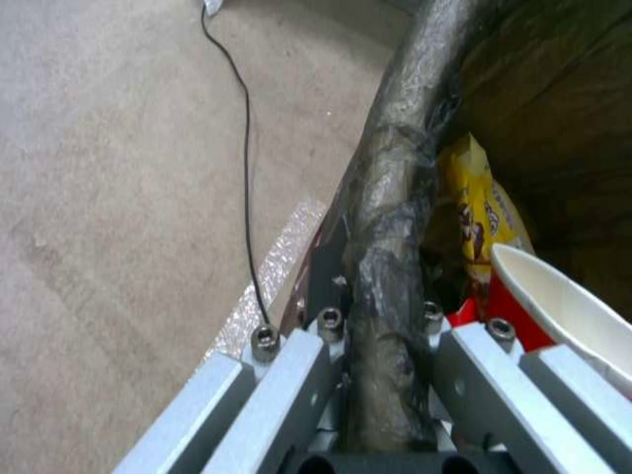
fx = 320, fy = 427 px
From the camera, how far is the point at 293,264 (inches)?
20 in
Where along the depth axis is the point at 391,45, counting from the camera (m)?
0.74 m
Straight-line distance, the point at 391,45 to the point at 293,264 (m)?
0.48 m
